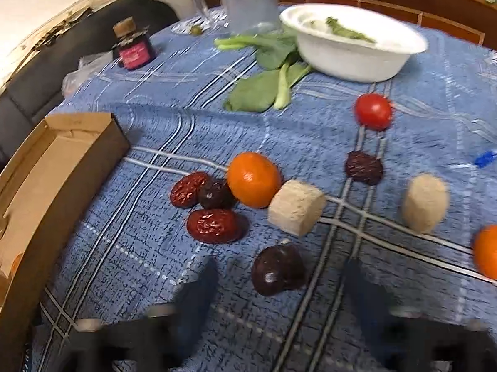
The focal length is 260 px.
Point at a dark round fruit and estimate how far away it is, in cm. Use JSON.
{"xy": [278, 270], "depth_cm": 11.8}
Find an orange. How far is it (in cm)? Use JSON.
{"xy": [253, 178], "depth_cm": 14.3}
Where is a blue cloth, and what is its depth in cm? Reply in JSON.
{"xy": [283, 369], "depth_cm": 10.4}
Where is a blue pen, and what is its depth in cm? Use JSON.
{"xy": [495, 153], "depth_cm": 15.9}
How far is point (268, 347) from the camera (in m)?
0.111
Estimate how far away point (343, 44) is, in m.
0.184
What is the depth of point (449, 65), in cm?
25.0
